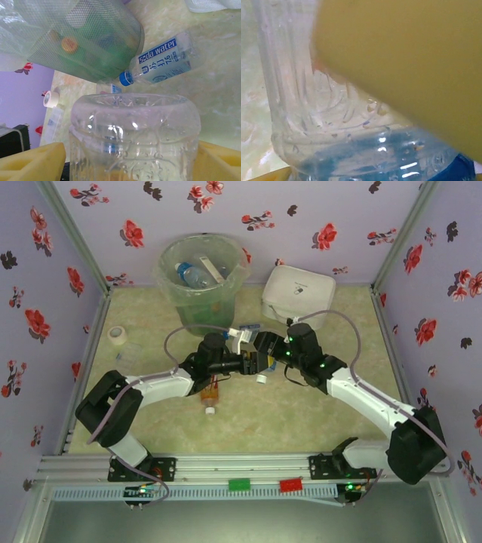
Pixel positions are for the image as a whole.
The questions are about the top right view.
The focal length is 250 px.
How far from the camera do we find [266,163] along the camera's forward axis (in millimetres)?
252

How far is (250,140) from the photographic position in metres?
0.25

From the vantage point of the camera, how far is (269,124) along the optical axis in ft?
0.89

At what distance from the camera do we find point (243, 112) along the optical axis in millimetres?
257

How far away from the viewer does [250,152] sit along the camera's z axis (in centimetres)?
24.6

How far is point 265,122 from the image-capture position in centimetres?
27.0

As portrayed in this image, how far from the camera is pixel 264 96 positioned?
0.923 feet

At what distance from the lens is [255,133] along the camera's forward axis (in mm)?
258
